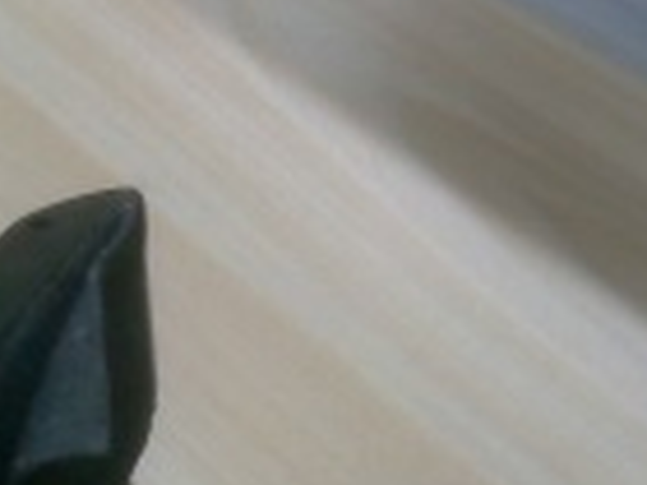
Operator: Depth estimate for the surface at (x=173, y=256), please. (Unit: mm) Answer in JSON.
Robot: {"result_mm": 282}
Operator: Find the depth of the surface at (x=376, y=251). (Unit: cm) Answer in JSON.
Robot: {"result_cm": 26.4}
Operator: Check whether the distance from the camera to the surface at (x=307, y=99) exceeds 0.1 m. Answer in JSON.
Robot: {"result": true}
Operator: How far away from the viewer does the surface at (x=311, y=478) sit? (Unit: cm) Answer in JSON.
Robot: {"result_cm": 25.0}
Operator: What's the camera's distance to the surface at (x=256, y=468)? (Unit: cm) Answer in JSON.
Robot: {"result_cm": 25.6}
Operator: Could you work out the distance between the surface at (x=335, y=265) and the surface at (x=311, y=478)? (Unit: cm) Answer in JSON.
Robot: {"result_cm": 5.4}
